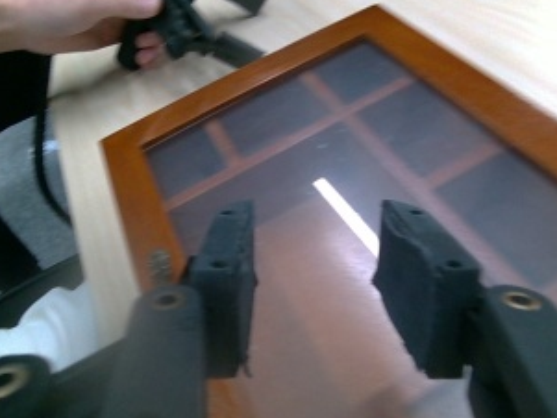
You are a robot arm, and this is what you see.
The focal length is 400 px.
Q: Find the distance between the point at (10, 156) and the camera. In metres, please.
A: 1.538
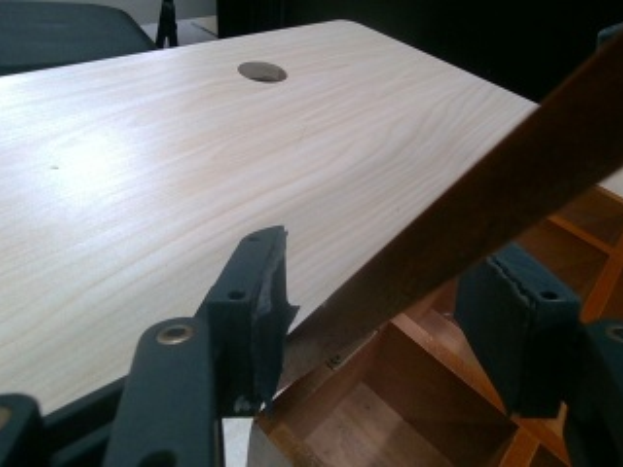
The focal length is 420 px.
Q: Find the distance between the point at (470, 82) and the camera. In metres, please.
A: 0.510
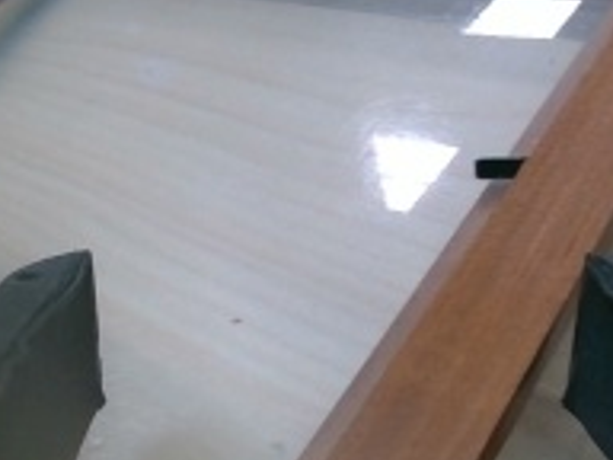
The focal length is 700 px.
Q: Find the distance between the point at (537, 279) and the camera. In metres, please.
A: 0.097
